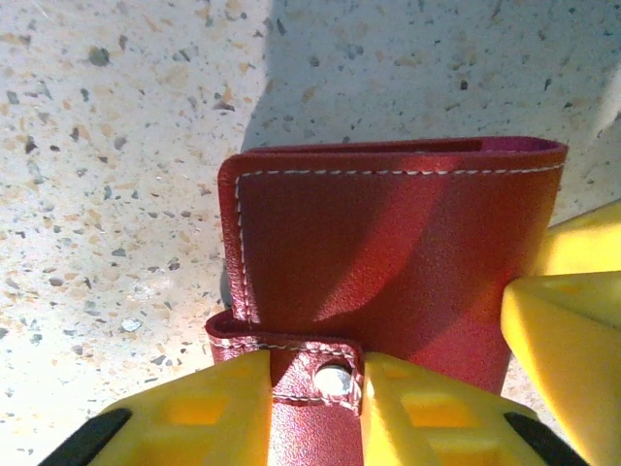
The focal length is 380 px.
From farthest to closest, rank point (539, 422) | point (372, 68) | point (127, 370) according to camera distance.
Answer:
1. point (127, 370)
2. point (372, 68)
3. point (539, 422)

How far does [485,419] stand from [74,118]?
9.3cm

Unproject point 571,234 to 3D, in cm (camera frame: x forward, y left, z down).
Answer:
(9.7, -6.8, 0.1)

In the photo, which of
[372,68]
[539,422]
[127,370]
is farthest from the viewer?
[127,370]

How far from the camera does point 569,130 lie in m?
0.10

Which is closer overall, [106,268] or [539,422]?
[539,422]

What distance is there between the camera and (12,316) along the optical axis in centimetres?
9.0

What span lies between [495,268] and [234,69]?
0.07 meters

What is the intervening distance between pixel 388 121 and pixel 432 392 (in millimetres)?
58

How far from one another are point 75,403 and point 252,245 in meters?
0.07

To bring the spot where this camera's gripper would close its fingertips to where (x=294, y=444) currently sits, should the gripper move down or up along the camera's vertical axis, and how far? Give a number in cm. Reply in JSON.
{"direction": "down", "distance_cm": 2.1}

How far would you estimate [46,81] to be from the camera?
71 mm

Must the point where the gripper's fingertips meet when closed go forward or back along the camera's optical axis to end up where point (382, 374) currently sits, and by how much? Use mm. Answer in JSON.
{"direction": "back", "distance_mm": 17}

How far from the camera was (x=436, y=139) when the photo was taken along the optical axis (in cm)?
8.9

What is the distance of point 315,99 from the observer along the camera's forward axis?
82 millimetres

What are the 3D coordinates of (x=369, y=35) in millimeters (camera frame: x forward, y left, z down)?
(78, -12, -41)

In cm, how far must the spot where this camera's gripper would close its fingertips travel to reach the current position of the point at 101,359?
5.7

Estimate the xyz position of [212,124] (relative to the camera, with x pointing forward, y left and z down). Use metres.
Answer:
(0.080, 0.021, -0.023)

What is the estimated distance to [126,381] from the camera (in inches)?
4.08

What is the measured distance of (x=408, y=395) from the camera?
69 mm

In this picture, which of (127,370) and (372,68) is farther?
(127,370)

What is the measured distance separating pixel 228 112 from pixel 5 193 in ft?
0.16

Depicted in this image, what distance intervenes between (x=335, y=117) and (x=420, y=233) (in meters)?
0.03

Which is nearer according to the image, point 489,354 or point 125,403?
point 125,403

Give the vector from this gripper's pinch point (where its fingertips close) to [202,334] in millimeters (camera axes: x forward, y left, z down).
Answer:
(9, 30, -7)

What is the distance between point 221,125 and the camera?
0.264ft

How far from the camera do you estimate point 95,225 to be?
8.4 centimetres
